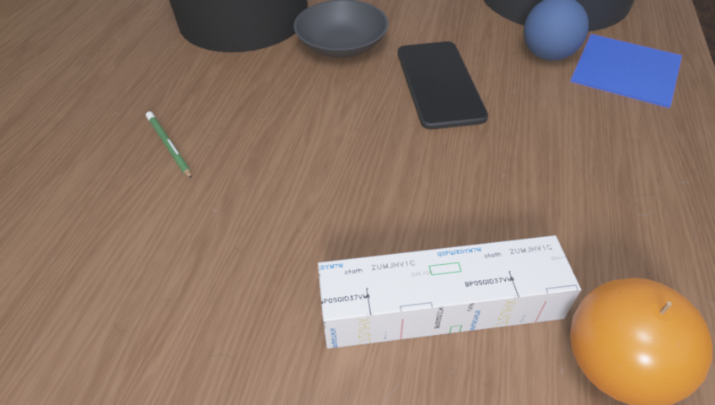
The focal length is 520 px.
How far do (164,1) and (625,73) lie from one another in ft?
1.895

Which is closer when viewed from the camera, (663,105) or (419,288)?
(419,288)

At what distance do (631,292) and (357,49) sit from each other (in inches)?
14.71

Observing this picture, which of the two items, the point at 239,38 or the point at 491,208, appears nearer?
the point at 491,208

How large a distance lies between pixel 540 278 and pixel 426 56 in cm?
31.8

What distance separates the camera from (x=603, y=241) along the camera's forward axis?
16.63 inches

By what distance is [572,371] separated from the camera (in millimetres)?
352

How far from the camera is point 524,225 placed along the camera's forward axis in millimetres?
435

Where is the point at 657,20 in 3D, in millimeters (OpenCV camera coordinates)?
(369, -224, 638)

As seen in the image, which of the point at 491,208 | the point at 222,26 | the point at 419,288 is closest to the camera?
the point at 419,288

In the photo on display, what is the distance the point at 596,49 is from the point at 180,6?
47.7 cm

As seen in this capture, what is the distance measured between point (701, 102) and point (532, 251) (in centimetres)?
31.6

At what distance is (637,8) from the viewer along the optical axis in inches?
25.94

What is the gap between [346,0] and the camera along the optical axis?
0.630 m

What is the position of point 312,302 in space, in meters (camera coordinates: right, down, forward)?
(-0.034, 0.075, 0.391)

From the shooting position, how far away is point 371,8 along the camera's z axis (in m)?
0.621

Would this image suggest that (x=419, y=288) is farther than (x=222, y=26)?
No

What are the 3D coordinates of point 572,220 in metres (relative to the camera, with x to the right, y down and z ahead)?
(0.181, 0.015, 0.437)

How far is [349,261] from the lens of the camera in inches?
14.34

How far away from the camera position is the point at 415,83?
55.1cm

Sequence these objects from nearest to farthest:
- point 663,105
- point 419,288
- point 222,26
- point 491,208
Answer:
point 419,288 → point 491,208 → point 663,105 → point 222,26

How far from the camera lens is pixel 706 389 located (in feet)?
1.125

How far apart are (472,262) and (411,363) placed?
8.1cm
